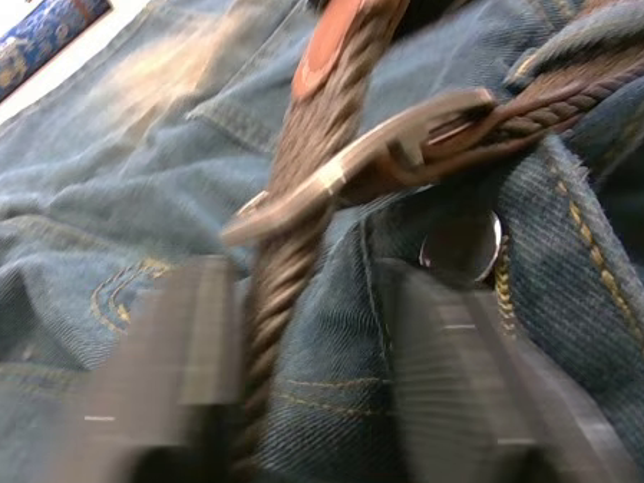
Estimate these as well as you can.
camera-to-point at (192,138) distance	26.0 cm
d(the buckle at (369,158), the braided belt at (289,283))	2.2 cm
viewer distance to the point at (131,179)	24.5 cm
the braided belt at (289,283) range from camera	7.7 cm
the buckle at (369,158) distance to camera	8.3 cm
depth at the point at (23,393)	20.5 cm
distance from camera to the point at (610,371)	8.5 cm
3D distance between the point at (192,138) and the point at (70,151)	12.2 cm
